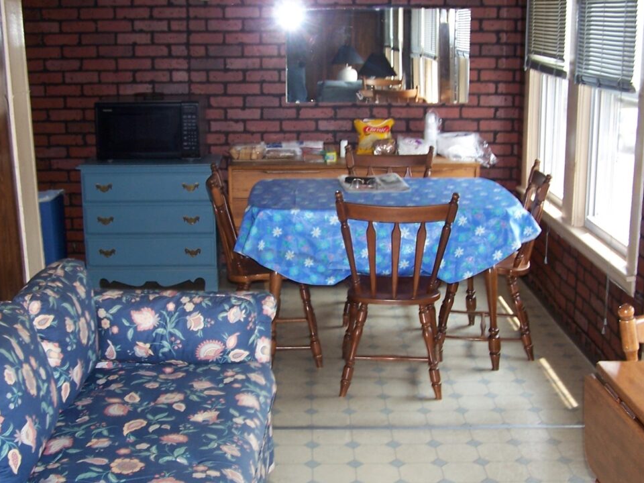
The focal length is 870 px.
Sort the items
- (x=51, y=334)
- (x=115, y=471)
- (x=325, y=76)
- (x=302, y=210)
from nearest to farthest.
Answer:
(x=115, y=471) < (x=51, y=334) < (x=302, y=210) < (x=325, y=76)

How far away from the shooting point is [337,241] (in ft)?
11.6

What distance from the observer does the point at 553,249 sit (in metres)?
4.53

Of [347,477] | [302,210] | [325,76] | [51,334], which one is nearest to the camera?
[51,334]

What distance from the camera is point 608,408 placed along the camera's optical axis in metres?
1.95

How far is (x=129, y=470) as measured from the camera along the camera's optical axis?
210cm

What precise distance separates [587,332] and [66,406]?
2446 millimetres

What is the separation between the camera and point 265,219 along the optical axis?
352 centimetres

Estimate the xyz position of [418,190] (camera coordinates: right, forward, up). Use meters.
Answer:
(0.43, 3.90, 0.23)

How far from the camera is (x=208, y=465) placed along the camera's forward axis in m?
2.13

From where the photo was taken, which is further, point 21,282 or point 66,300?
point 21,282

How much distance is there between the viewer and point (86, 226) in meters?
4.84

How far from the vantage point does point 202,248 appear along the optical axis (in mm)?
4858

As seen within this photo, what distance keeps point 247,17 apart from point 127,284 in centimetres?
169

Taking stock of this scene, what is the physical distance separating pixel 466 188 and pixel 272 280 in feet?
3.20

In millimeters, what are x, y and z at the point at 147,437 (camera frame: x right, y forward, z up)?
(-456, 2287, -512)

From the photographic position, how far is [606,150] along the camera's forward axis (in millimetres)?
3967

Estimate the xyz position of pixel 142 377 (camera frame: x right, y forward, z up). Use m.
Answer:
(-0.55, 2.70, -0.42)

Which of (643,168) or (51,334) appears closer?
(51,334)

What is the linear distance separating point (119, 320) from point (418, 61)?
2941 millimetres

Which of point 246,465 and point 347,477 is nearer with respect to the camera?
point 246,465

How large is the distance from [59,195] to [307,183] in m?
1.85

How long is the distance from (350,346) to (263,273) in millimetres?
519
